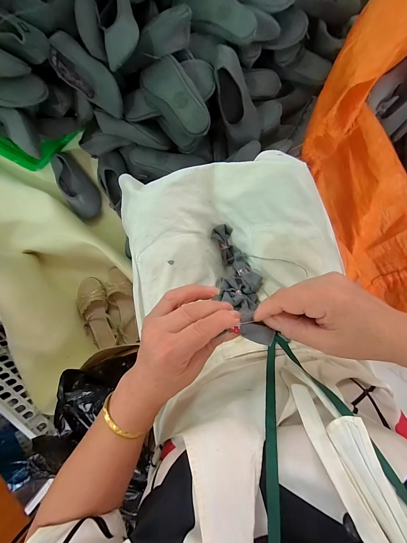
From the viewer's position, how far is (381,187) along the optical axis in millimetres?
698

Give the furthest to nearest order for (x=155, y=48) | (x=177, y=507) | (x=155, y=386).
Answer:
(x=155, y=48) > (x=155, y=386) > (x=177, y=507)

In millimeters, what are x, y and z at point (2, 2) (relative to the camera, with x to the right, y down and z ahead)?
(-473, -634, 628)

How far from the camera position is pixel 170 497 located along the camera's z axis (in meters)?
0.202

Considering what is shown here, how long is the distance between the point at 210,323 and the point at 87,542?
231 millimetres

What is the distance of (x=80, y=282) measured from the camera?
0.848 m

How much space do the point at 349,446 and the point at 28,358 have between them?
80.5 centimetres

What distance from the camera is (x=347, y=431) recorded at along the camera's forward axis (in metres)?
0.211

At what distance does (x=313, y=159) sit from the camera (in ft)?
2.339

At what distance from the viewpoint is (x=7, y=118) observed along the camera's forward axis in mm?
649

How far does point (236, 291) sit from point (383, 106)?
2.194 feet

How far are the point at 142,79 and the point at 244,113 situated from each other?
0.264 m

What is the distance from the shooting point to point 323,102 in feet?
2.052

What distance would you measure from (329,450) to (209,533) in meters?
0.106

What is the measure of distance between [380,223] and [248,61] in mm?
569

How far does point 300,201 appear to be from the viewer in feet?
1.349

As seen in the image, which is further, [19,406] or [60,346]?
[60,346]

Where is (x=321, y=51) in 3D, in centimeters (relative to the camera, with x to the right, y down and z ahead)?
(33.2, -61.7, 74.6)

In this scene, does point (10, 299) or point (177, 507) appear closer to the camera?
point (177, 507)

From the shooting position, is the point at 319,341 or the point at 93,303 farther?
the point at 93,303

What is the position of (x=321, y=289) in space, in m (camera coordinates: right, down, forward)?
(0.102, 0.016, 0.229)

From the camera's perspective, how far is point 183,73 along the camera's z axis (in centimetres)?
61.2

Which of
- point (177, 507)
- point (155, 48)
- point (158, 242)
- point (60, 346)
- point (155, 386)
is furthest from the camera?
point (60, 346)
